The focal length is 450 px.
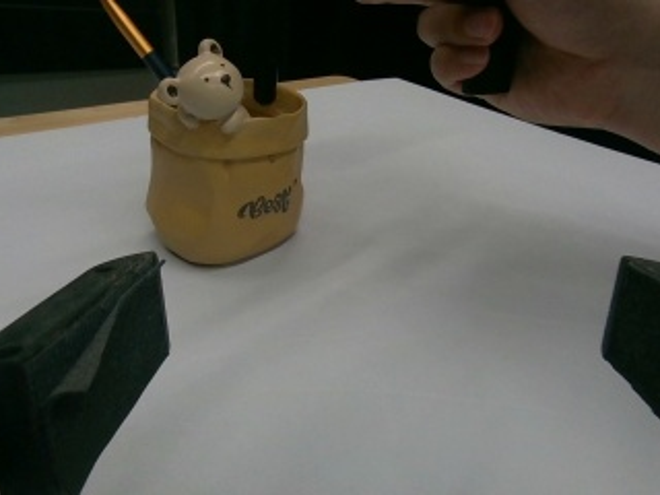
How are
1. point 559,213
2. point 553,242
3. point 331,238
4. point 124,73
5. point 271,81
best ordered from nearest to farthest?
point 271,81
point 331,238
point 553,242
point 559,213
point 124,73

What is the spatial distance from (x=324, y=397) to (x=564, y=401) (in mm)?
103

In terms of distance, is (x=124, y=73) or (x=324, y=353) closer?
(x=324, y=353)

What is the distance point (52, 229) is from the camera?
0.245 m

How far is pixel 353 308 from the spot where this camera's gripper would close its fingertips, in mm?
110

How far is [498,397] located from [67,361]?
0.169 metres

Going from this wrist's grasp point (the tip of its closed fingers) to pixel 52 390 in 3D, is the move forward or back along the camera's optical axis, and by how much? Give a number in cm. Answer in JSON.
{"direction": "back", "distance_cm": 5.5}

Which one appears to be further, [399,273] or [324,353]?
[399,273]

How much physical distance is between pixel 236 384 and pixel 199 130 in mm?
108

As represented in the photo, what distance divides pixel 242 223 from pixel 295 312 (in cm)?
5.1

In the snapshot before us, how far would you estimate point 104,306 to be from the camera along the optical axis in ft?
0.231

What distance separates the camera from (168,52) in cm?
161.5

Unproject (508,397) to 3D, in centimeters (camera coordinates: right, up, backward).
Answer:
(7.5, -6.3, -18.5)

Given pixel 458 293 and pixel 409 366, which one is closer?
pixel 409 366

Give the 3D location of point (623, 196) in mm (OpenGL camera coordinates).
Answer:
(258, 44, -386)

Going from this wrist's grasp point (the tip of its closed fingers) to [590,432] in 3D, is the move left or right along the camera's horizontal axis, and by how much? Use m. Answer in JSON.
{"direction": "right", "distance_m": 0.092}

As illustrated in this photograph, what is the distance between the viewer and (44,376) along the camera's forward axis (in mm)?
57

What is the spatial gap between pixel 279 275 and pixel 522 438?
0.439 feet

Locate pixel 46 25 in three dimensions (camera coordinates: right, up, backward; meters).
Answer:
(-0.880, 0.688, -1.397)

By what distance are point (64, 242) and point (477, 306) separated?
0.220m

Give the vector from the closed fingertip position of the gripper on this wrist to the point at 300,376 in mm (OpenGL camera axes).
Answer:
(-24, -45, -69)

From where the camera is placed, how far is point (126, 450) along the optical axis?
14.8 cm

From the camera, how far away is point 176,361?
0.181 meters

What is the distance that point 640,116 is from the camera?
0.194 metres

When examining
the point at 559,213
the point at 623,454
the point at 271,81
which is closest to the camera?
the point at 623,454

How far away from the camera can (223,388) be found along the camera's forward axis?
0.173m

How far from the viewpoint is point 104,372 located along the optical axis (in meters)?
0.069
